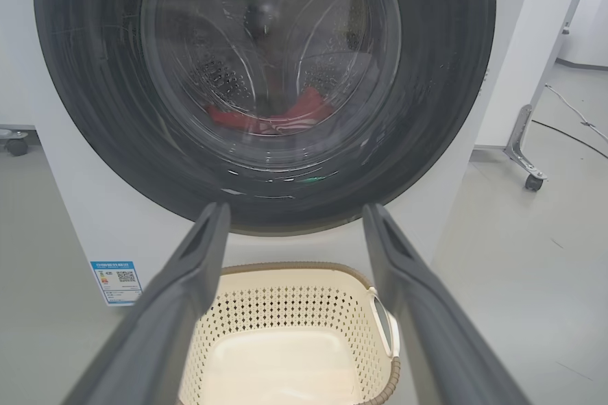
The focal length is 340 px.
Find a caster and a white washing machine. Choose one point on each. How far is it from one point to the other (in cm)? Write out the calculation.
Caster: pixel (17, 147), depth ≈ 94.6 cm
White washing machine: pixel (249, 51), depth ≈ 41.5 cm
Difference across the image ≈ 77.0 cm
Depth difference = 94.6 - 41.5 = 53.1 cm
Distance = sqrt(difference across the image^2 + depth difference^2) = sqrt(77.0^2 + 53.1^2) = 93.5 cm
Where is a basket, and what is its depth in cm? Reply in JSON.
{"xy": [294, 346], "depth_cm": 53.3}
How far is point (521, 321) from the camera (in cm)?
60.8
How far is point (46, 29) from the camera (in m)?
0.285
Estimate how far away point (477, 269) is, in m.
0.711
